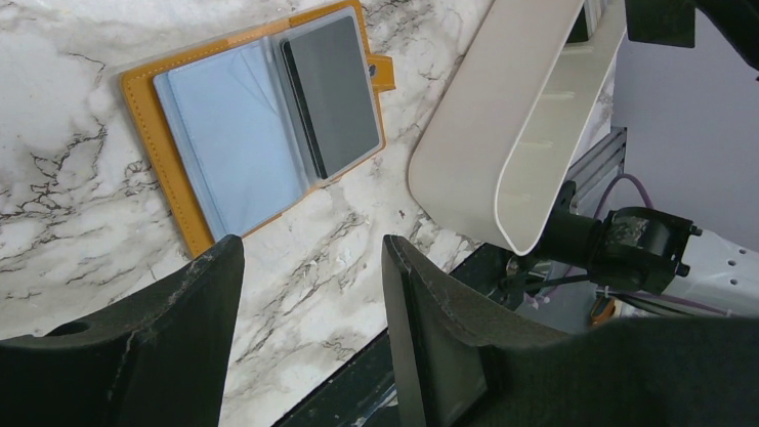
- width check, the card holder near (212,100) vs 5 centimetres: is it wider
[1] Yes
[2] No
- 1
